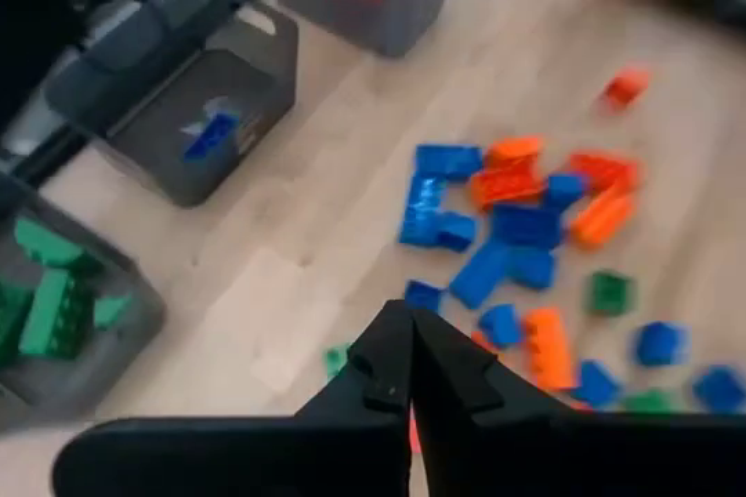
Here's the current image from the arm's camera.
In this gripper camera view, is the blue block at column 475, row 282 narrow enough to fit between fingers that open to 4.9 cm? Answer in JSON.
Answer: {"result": true}
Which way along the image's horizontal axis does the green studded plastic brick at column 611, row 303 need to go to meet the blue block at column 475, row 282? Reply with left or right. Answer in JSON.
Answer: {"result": "left"}
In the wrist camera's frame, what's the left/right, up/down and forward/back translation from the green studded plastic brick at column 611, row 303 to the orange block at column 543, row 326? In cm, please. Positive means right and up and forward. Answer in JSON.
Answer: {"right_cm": -7, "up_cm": -2, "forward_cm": -3}
